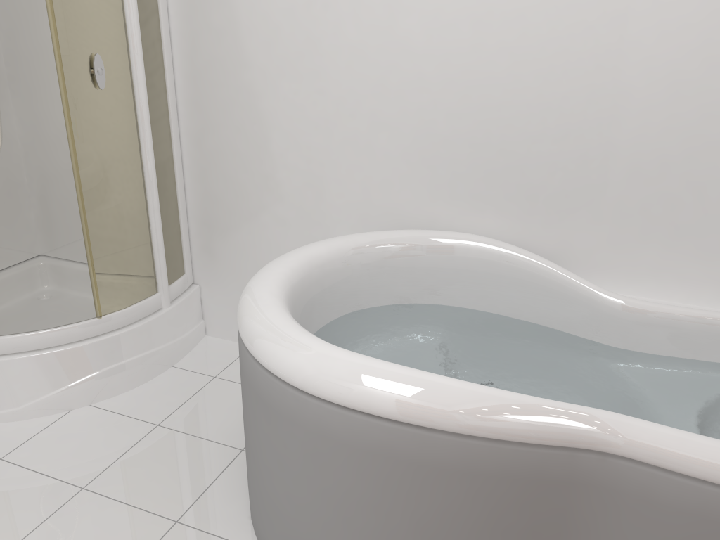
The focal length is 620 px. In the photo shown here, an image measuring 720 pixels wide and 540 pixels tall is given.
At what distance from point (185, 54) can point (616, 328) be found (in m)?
1.73

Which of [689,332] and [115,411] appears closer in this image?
[689,332]

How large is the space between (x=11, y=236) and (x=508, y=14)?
7.44 feet

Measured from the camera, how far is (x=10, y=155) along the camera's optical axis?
8.84 ft

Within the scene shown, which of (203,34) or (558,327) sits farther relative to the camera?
(203,34)

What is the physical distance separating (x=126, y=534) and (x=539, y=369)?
3.87 feet

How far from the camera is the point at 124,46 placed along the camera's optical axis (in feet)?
6.67

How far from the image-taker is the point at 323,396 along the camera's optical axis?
48.6 inches

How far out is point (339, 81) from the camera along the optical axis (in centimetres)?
208

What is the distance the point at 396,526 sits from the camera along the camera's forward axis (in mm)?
1277

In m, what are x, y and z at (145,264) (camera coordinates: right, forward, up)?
(-0.79, 2.29, 0.02)

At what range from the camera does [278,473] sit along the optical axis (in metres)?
1.41

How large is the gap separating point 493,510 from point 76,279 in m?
2.25

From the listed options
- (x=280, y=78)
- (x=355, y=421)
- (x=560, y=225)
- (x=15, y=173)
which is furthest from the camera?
(x=15, y=173)

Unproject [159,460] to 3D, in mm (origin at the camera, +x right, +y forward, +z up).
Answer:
(-625, 1940, -594)

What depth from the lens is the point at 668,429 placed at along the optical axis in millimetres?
1181

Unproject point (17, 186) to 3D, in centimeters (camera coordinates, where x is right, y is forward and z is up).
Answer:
(-151, 275, 37)

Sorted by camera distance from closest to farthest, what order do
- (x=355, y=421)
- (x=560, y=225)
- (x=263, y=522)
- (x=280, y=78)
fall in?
1. (x=355, y=421)
2. (x=263, y=522)
3. (x=560, y=225)
4. (x=280, y=78)

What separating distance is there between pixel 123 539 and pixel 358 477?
79 centimetres

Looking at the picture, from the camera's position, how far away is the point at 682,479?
1.16 m

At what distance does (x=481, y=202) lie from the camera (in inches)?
80.3

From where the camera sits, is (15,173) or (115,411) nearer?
(115,411)

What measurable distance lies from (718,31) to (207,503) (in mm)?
1890
